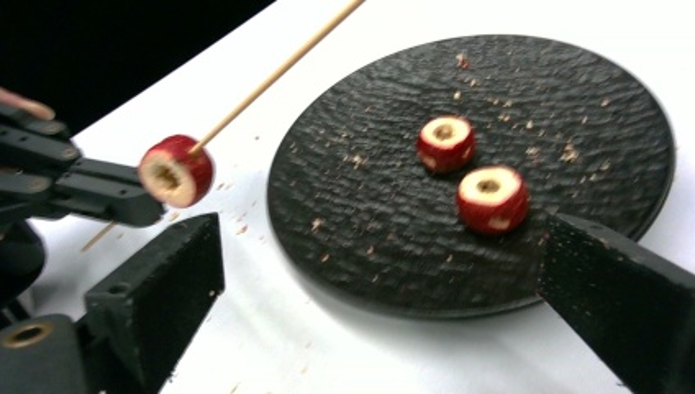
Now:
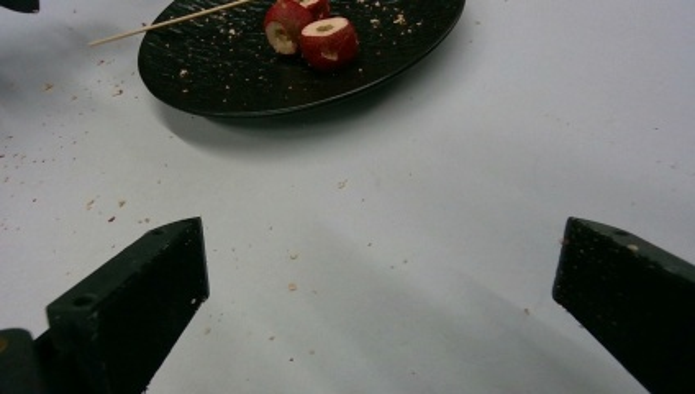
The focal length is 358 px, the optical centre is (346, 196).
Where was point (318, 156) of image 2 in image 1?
[498, 360]
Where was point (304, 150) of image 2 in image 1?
[475, 345]
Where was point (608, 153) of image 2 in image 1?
out of view
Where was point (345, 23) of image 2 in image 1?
[516, 181]
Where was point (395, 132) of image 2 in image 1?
hidden
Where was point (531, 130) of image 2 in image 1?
out of view
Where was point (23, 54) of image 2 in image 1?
hidden
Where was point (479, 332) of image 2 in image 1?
out of view
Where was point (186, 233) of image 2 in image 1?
on the gripper
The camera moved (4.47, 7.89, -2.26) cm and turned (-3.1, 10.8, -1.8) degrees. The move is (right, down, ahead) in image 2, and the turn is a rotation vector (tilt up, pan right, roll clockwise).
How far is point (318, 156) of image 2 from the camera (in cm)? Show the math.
Match in image 1: (498, 360)
Lens distortion: small
Corrected for the turn = (498, 360) rotated by (3.1, -10.8, 1.8) degrees = (417, 332)
Shift in y = 332 − 156 = 176 px
Pixels from centre = 332 − 196 = 136 px
Depth = (focal length × move down − pixels from centre × move ahead) / shift = (358 × 7.89 − 136 × (-2.26)) / 176 = (2824.62 − (-307.36)) / 176 = 3131.98 / 176 = 17.8 cm
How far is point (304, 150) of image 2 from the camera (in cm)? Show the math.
Match in image 1: (475, 345)
Lens distortion: small
Corrected for the turn = (475, 345) rotated by (3.1, -10.8, 1.8) degrees = (397, 319)
Shift in y = 319 − 150 = 169 px
Pixels from centre = 319 − 196 = 123 px
Depth = (focal length × move down − pixels from centre × move ahead) / shift = (358 × 7.89 − 123 × (-2.26)) / 169 = (2824.62 − (-277.98)) / 169 = 3102.6 / 169 = 18.4 cm
